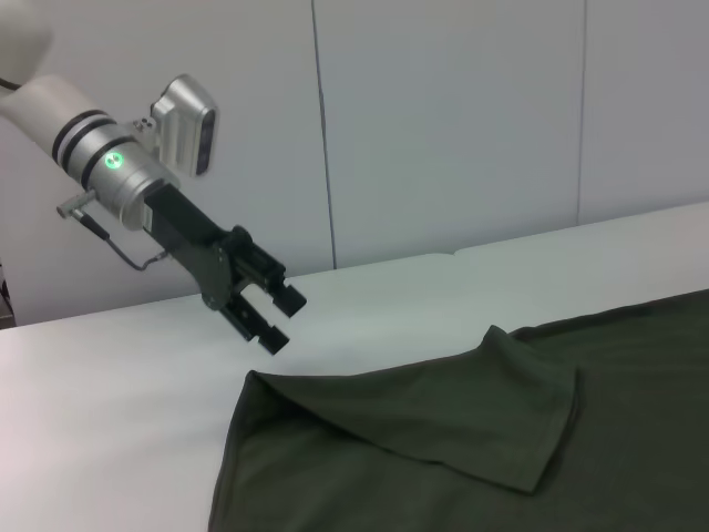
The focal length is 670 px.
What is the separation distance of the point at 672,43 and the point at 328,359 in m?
0.74

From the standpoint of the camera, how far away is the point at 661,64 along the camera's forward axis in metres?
1.01

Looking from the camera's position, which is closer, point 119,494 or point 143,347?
point 119,494

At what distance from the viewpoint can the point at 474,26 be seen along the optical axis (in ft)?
2.94

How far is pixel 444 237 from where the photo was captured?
38.30 inches

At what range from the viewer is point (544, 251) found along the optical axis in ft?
2.98

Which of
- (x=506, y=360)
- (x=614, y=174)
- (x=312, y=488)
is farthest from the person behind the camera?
(x=614, y=174)

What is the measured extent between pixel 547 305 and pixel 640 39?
1.630 ft

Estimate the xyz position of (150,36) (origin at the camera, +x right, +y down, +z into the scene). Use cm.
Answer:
(-24.0, -26.5, 77.4)

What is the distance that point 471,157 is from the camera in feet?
3.12

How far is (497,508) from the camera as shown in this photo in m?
0.41

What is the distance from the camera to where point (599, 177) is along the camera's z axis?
1.03 metres

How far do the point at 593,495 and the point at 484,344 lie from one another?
8.27 inches

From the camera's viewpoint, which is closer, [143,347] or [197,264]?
[197,264]

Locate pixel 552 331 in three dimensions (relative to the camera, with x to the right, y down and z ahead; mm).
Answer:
(183, 61, 645)

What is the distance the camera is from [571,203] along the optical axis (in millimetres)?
1026

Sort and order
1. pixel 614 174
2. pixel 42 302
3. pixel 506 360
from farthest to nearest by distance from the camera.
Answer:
pixel 614 174, pixel 42 302, pixel 506 360

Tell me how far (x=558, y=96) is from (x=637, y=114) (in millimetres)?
142

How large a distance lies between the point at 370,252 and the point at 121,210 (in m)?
0.48

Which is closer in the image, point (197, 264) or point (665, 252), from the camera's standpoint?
point (197, 264)

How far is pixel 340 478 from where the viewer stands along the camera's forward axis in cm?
44.7

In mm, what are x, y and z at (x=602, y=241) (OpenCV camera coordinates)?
(334, -38, 936)

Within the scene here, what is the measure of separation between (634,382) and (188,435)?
14.03 inches
